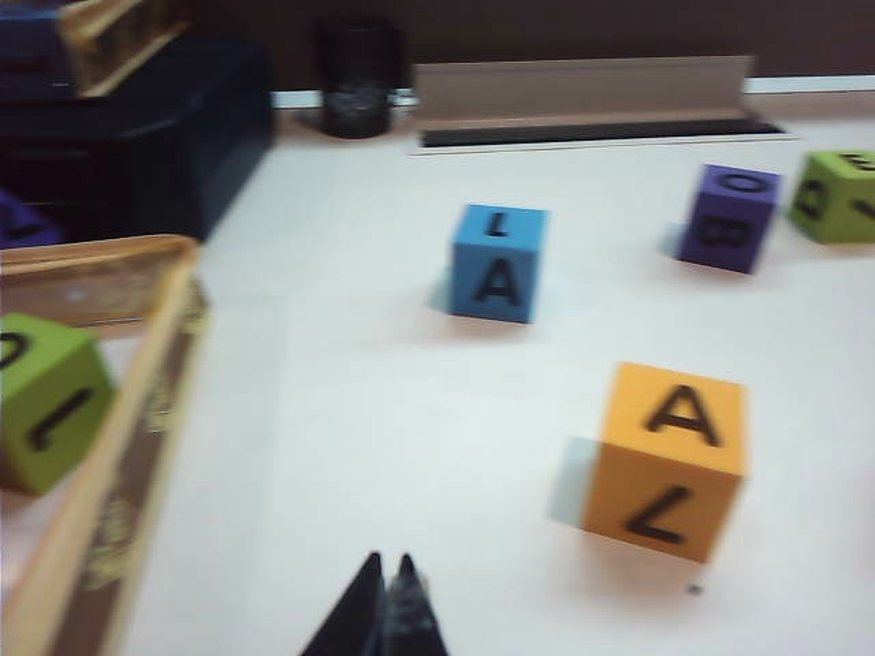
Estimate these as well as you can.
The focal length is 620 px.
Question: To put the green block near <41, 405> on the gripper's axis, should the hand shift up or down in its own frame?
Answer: It's down.

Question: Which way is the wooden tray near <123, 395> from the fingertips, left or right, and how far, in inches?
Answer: 4.7 in left or so.

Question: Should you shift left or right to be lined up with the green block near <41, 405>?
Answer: It's left for the green block near <41, 405>.

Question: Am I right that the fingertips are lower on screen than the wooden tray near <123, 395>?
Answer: Yep.

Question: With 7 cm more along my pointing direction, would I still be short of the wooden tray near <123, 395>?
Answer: yep

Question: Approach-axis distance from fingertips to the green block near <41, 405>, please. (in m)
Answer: Roughly 0.138 m ahead of the tips.

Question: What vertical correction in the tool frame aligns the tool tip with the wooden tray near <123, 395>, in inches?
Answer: Move 2.4 in down.

